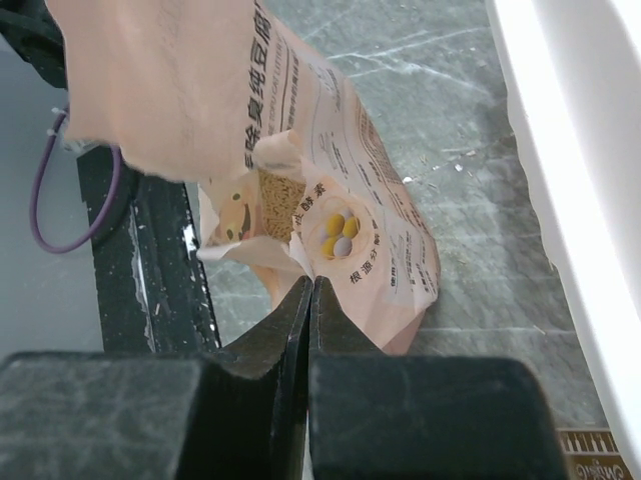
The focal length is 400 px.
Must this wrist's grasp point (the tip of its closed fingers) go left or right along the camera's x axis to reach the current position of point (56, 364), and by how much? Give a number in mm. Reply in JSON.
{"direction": "left", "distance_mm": 18}

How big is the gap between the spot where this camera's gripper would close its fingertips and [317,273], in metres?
0.006

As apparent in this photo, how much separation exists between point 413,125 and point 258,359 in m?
0.335

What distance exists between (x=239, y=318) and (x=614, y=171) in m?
0.294

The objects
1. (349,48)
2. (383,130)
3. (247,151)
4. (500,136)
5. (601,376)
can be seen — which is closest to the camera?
(247,151)

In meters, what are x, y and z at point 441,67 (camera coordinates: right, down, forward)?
(0.110, -0.166, 0.381)

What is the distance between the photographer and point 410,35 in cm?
40.3

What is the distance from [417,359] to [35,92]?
677mm

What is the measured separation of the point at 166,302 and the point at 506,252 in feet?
1.013

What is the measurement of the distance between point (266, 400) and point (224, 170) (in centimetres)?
10.7

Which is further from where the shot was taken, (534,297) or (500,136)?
(500,136)

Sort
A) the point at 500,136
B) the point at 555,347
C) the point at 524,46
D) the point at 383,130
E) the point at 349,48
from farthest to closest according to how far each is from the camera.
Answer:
the point at 349,48 → the point at 383,130 → the point at 500,136 → the point at 555,347 → the point at 524,46

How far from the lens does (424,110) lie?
371mm

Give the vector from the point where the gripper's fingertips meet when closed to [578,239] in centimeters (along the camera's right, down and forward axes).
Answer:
(13.3, -1.8, 4.9)

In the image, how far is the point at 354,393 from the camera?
0.032 meters

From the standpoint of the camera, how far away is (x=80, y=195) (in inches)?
17.73

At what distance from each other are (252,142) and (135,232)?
0.315m

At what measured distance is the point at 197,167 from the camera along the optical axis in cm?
13.3

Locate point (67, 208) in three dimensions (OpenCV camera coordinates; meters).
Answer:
(-0.300, -0.034, 0.449)

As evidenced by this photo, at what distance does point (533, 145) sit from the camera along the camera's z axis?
0.729 ft

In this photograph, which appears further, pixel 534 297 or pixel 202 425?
pixel 534 297

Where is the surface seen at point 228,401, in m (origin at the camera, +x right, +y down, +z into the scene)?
(-0.011, 0.017, 0.042)

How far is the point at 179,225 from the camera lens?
0.404 metres

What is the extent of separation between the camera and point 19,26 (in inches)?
13.29

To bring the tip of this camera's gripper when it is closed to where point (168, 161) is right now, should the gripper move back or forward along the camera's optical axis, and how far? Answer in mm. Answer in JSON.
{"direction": "back", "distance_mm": 25}

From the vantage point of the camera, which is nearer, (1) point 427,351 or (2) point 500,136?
(1) point 427,351

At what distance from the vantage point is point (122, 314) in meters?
0.384
